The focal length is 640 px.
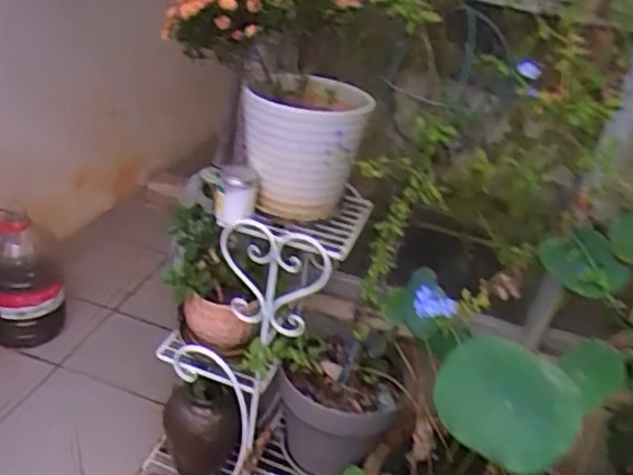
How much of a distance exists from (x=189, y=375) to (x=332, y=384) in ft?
0.947

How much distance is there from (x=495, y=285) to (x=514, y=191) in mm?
473

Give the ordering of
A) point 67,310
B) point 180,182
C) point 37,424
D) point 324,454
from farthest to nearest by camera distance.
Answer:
point 180,182 > point 67,310 > point 37,424 > point 324,454

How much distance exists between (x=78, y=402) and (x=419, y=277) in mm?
1119

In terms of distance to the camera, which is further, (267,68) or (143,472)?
(143,472)

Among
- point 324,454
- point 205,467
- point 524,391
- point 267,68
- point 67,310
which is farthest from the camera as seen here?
point 67,310

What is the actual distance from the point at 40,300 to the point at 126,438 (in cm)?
46.1

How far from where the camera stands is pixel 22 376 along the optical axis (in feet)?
6.047

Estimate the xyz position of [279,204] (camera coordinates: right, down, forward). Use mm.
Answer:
(-67, -60, 1165)

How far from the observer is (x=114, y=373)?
1911 mm

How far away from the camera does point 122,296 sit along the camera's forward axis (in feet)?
7.145

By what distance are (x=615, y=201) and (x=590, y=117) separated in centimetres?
54.5

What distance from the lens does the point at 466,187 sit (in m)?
1.353

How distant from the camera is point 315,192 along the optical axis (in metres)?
1.133

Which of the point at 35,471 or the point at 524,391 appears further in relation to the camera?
the point at 35,471

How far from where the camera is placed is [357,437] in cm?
125.7

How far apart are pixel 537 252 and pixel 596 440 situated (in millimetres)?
450

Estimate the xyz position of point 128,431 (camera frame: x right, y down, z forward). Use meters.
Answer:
(-0.512, 0.528, 1.735)

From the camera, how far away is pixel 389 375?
4.291ft

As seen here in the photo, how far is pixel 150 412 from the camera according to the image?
1.801 m

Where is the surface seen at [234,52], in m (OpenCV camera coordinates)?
(-0.139, -0.315, 1.089)

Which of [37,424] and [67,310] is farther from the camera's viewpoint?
[67,310]

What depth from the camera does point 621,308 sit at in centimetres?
104.4
